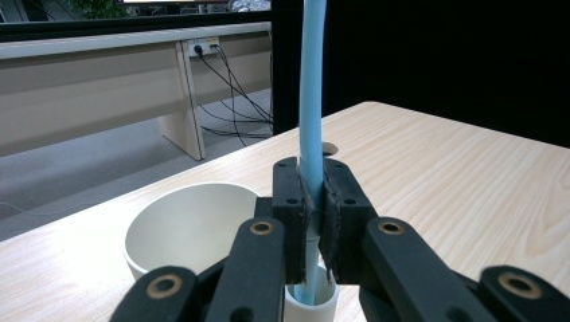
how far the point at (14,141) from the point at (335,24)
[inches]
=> 54.5 in
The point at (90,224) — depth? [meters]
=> 0.296 m
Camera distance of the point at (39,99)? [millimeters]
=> 1110 mm
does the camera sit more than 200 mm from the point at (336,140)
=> yep
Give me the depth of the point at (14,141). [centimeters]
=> 111.2 cm
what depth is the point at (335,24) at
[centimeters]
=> 129.7 cm
